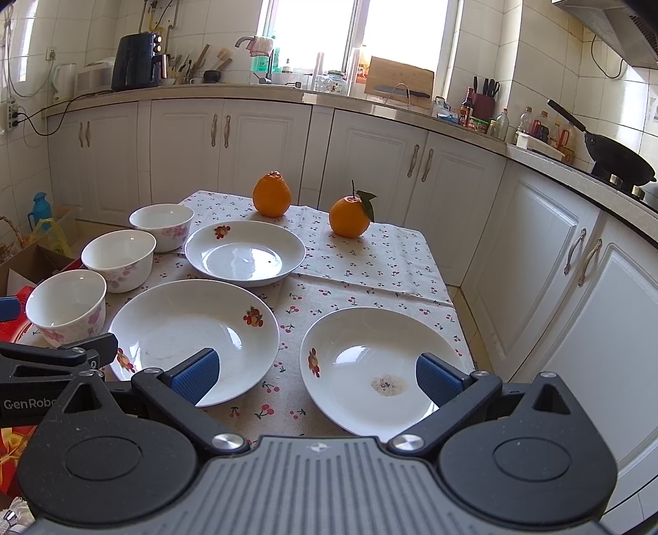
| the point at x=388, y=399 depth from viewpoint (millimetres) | 291 |
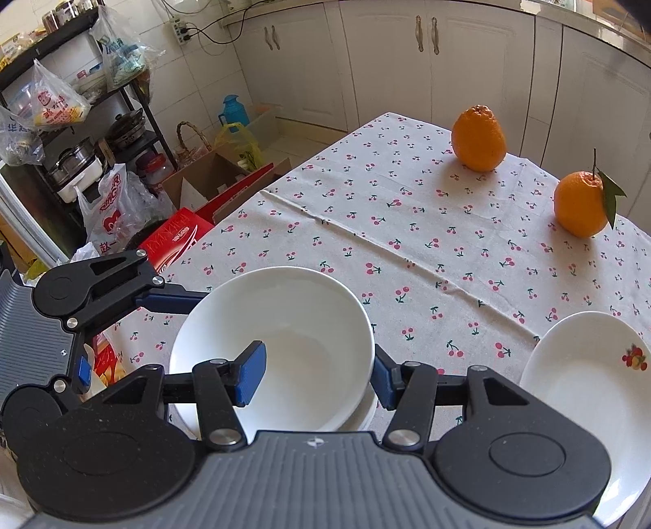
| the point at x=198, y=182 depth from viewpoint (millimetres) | 1041 |
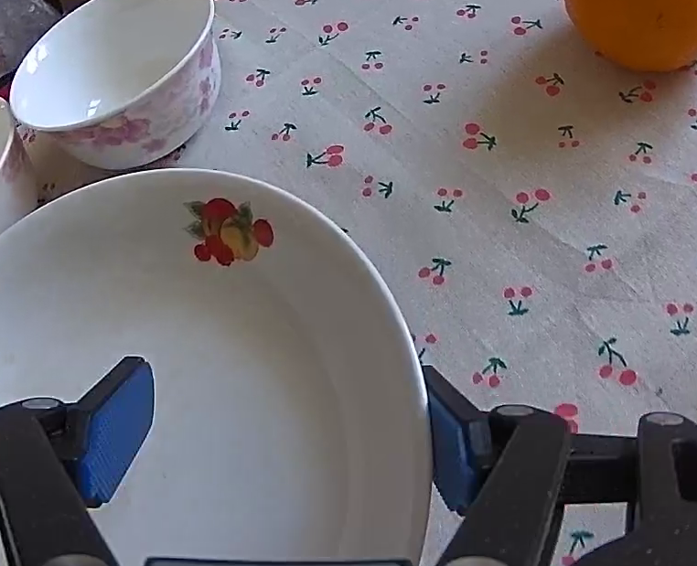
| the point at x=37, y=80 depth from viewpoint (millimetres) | 315 |
